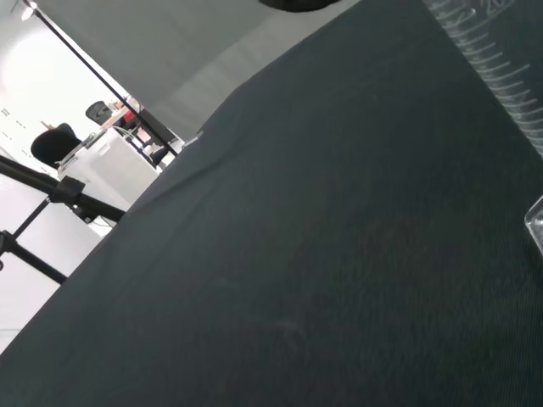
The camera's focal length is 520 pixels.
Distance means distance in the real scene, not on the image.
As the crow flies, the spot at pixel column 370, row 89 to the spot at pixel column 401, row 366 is 27.7 cm.
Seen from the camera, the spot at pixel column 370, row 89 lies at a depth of 40.4 cm.
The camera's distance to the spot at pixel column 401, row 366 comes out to 16.9 cm.
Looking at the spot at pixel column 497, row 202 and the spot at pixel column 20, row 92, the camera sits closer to the spot at pixel column 497, row 202.
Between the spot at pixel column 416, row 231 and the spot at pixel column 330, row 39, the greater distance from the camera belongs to the spot at pixel column 330, row 39.
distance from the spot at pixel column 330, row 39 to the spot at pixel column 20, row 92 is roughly 745.4 cm
